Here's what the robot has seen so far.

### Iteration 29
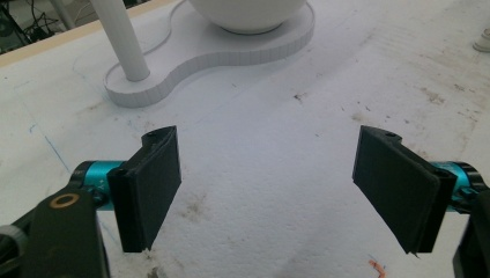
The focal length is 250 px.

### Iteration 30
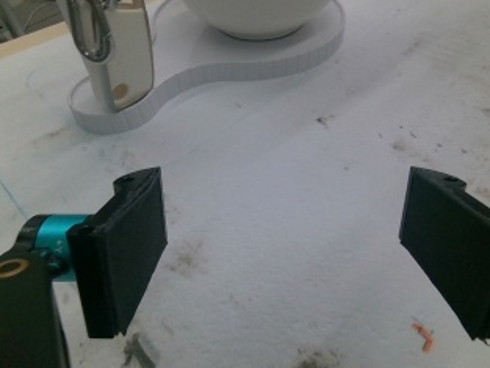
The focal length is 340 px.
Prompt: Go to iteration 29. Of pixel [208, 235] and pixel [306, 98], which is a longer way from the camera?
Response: Pixel [306, 98].

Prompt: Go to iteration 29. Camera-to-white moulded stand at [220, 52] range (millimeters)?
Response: ~242 mm.

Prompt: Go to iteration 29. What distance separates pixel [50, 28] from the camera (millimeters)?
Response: ~1502 mm.

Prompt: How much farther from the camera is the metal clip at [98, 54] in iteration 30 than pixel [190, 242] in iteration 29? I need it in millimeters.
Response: 50 mm.

